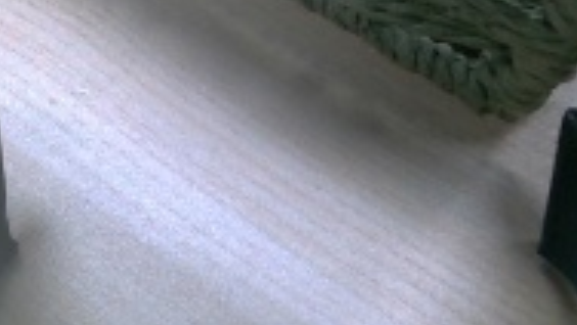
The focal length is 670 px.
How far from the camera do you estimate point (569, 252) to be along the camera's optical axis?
9.6cm

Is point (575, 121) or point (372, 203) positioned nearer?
point (575, 121)

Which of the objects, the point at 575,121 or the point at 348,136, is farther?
the point at 348,136

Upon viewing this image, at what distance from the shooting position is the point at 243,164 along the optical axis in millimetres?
110

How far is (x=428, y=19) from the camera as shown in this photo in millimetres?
105

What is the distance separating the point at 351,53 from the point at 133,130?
0.133 feet

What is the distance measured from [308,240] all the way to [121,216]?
3.0cm

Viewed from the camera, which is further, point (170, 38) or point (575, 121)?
point (170, 38)

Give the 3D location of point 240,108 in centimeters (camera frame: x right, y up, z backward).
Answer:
(-0.8, 0.9, -11.3)

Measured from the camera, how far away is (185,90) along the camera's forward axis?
0.372 feet

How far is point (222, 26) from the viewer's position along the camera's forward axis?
0.12 meters

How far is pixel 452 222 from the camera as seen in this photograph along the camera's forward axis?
0.359 ft

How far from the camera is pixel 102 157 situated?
4.22 inches

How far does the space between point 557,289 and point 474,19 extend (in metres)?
0.04

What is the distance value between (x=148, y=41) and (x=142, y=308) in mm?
47

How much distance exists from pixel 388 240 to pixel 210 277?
2.8 centimetres

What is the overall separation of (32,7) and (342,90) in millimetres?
59

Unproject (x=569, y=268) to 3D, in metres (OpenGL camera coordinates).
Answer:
(0.040, -0.015, -0.101)

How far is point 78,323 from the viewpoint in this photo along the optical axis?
0.10m

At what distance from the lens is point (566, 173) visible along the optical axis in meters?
0.09

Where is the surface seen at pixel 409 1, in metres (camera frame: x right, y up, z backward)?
(0.019, 0.025, -0.105)
